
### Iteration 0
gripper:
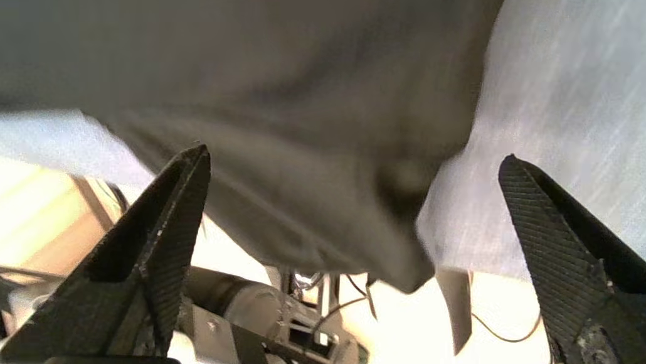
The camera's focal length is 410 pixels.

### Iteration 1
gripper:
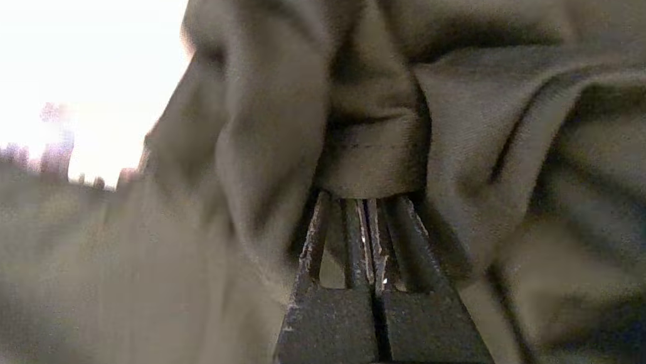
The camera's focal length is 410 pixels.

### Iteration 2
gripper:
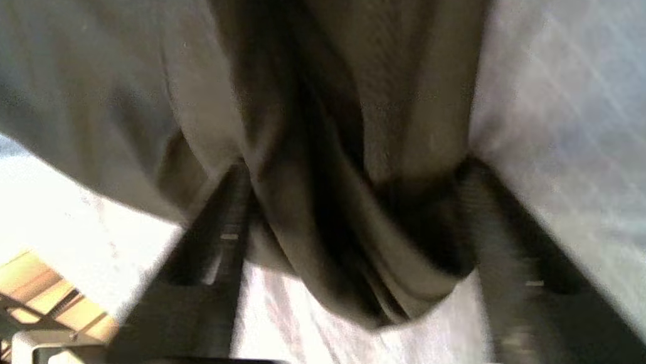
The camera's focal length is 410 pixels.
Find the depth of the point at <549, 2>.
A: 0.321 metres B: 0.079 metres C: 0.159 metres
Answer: B
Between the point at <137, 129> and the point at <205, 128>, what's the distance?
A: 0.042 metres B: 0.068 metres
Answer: A
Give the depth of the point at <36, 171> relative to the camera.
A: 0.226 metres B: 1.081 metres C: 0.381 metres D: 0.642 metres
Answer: A
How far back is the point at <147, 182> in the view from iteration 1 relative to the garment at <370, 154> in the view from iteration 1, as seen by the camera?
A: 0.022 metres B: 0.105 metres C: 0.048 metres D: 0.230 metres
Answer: A
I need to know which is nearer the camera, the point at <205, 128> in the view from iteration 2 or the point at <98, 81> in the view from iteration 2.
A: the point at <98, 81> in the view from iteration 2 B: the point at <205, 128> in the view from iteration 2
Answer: B
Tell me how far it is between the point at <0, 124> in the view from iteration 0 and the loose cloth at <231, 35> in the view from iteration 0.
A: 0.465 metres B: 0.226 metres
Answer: B
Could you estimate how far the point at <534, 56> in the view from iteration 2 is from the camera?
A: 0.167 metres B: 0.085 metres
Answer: B
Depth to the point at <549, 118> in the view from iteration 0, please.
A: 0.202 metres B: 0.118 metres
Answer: B
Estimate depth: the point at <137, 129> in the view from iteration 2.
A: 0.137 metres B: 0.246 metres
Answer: A
